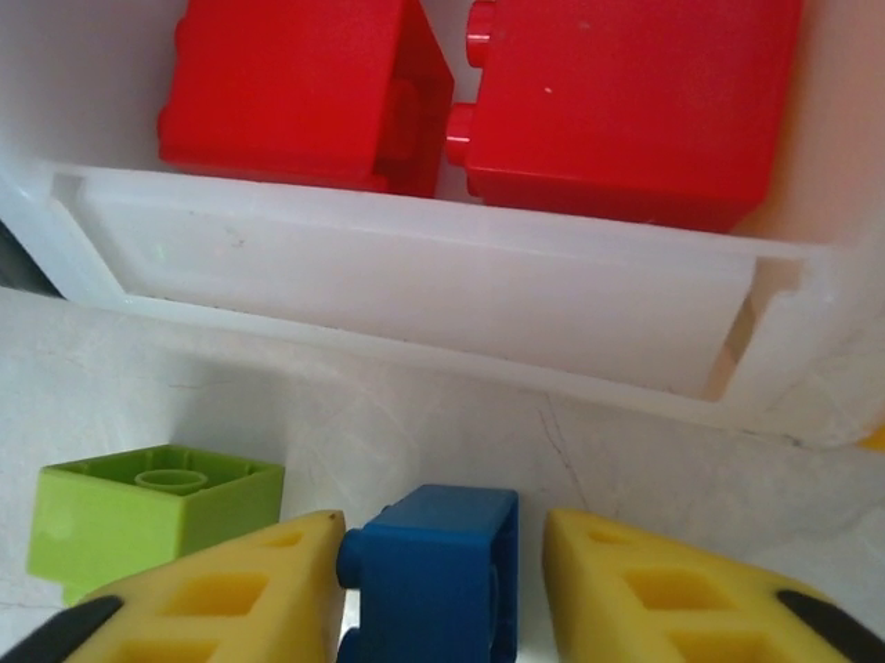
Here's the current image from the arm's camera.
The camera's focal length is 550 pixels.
Which way sideways should the green lego at (144, 518) move so that it sits halfway across the photo horizontally? -> right
The blue lego at (443, 580) is the destination. Which way should the green lego at (144, 518) be pushed: left or right? -> right
